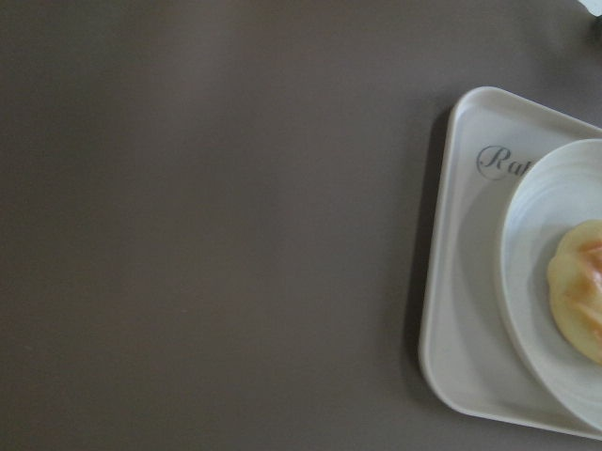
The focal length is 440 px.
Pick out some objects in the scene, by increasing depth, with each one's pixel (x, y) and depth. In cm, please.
- white rectangular tray: [467, 356], 29.1 cm
- bread bun: [575, 272], 30.2 cm
- white bowl: [562, 190], 33.0 cm

